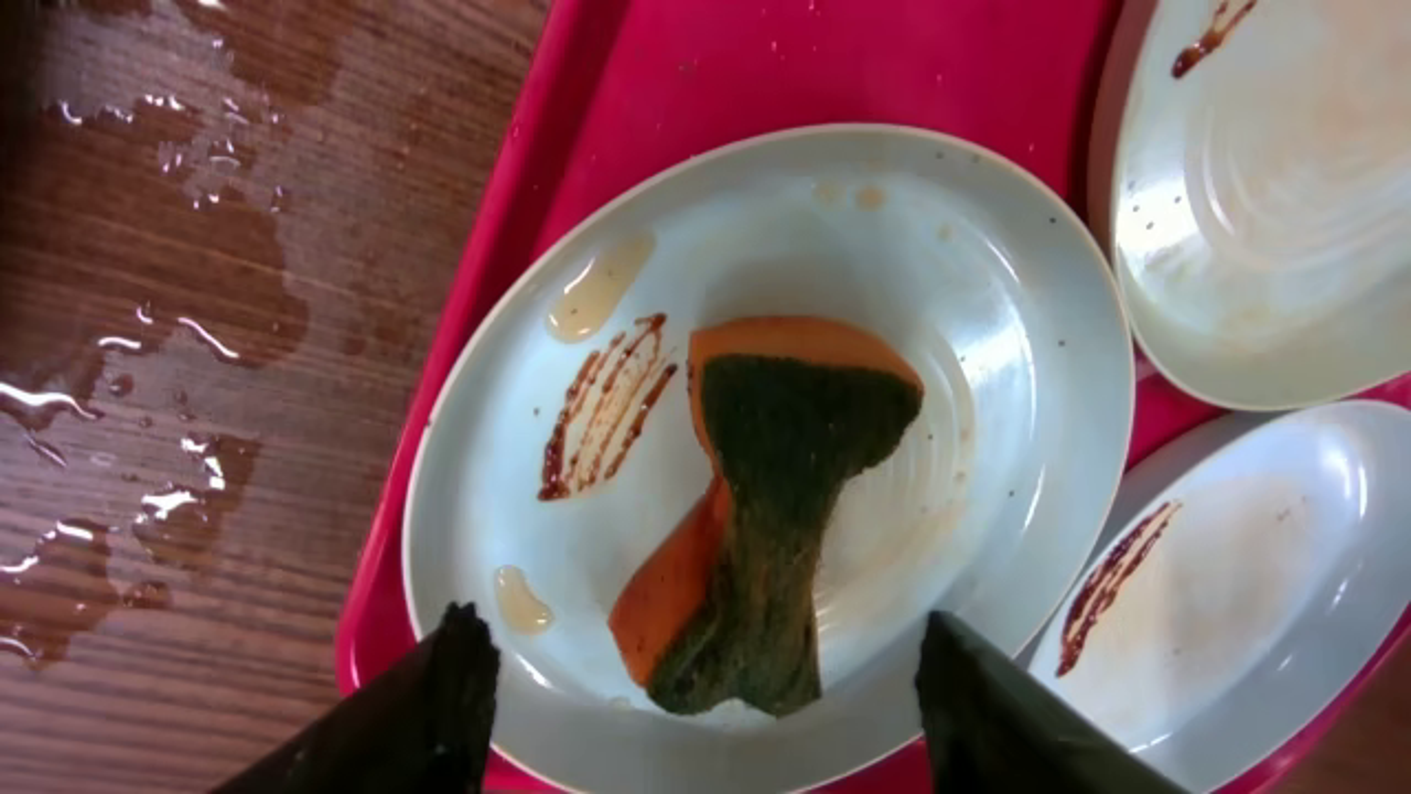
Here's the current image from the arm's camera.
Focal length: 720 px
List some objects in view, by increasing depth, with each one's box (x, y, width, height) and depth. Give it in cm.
- red tray: [335, 0, 884, 792]; 14.0 cm
- white plate: [403, 126, 730, 666]; 17.7 cm
- white plate: [1094, 0, 317, 410]; 19.5 cm
- white plate: [1030, 401, 381, 391]; 27.8 cm

